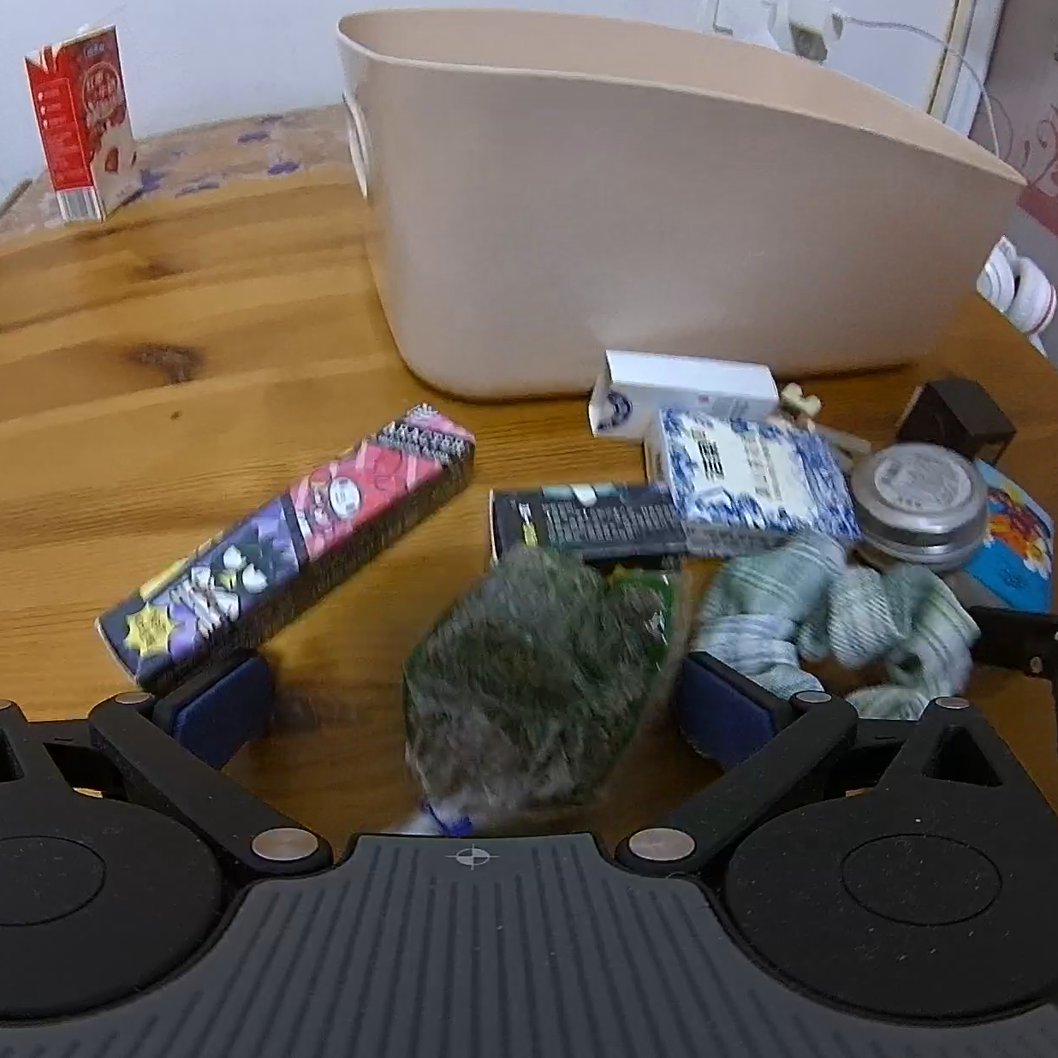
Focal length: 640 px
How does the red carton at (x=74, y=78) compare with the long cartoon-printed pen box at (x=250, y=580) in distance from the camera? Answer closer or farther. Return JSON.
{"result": "farther"}
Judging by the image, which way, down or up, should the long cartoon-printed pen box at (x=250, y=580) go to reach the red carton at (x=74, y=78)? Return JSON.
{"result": "up"}
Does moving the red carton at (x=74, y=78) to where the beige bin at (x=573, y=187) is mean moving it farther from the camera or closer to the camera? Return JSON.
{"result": "closer"}
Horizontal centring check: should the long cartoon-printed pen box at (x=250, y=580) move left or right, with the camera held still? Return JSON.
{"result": "right"}
